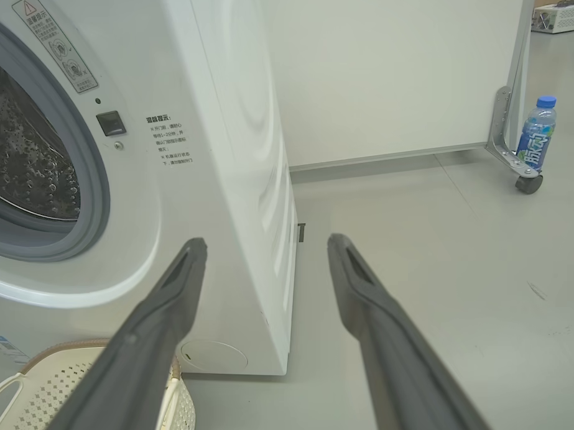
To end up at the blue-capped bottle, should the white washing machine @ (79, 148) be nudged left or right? right
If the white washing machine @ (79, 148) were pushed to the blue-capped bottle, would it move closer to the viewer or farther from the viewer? farther
